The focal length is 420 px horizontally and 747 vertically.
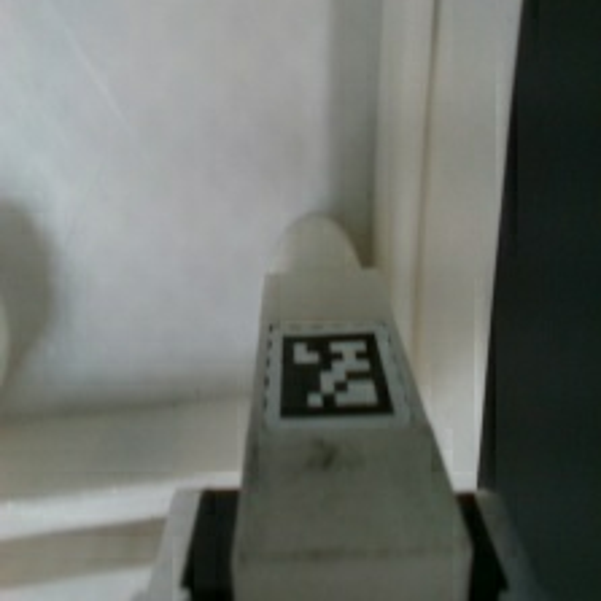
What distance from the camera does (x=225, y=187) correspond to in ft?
0.443

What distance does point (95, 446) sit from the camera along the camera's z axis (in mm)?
138

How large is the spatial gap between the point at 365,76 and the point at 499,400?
0.285 ft

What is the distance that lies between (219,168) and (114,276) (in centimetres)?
3.9

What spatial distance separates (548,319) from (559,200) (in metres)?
0.025

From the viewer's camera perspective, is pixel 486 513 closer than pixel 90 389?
Yes

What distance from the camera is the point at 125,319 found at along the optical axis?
0.141 metres

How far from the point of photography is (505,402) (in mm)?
161

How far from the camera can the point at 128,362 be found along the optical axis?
0.473 feet

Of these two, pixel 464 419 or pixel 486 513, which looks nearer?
pixel 486 513

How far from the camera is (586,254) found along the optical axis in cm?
15.2

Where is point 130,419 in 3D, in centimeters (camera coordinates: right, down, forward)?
(-5.7, 2.2, 14.5)

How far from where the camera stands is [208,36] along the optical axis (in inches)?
4.95

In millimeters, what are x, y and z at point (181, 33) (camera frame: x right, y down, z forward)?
(-35, -44, 125)

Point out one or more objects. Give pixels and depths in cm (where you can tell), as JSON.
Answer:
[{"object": "leg", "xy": [330, 402]}, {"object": "panel", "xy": [163, 214], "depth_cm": 13.5}]

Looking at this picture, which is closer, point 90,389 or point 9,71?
point 9,71

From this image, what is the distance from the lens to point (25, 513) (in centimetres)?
13.1

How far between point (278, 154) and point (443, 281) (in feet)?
0.178
